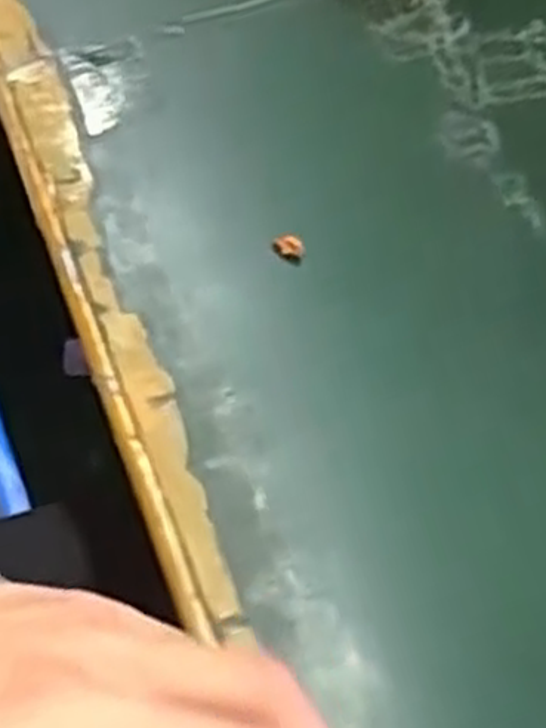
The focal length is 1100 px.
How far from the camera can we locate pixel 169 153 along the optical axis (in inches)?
19.31

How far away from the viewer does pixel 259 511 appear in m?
0.418

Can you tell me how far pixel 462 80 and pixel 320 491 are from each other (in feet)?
0.696

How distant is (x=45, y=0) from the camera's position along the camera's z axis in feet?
1.741

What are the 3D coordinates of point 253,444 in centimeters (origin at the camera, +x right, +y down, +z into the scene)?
(-0.8, 3.2, 43.0)

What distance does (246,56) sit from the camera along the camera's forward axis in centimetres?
51.4

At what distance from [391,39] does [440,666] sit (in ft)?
0.945

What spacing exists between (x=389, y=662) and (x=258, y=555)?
6.1cm

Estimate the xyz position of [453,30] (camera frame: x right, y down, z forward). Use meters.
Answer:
(0.084, -0.157, 0.525)

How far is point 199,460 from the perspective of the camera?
16.80 inches

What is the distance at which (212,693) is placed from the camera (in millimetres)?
230

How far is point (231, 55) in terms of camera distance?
0.513 meters

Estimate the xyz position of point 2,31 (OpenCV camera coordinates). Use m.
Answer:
(-0.129, -0.158, 0.517)

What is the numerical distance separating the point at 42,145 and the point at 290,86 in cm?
11.7

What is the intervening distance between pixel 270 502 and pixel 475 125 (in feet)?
0.663

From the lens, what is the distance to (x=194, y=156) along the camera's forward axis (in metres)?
0.491

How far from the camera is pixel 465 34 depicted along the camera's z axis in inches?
20.63
